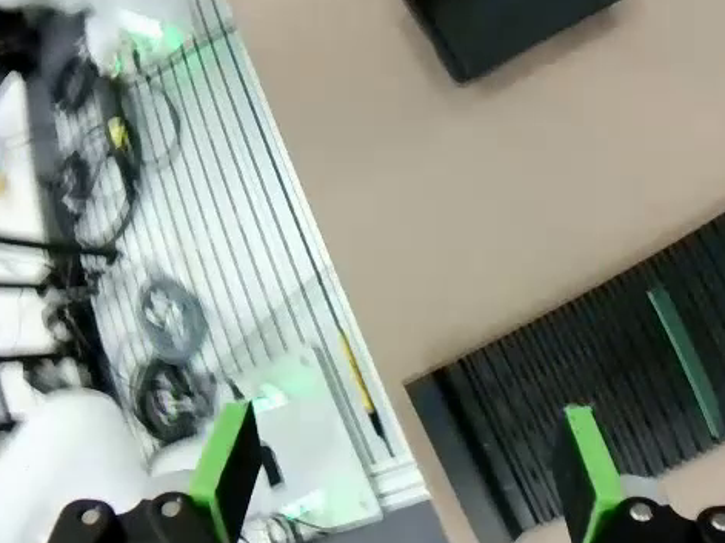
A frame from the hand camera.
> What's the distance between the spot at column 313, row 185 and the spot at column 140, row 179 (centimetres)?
I get 46.3 centimetres.
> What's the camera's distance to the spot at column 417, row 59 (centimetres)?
It's about 54.0 centimetres away.
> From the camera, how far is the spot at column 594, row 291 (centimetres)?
Roughly 44.1 centimetres from the viewpoint.
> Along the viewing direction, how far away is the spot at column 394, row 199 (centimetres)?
Roughly 54.6 centimetres.
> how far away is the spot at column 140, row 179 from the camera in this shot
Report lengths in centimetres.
Approximately 90.0 centimetres.
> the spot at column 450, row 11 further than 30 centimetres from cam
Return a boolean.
true
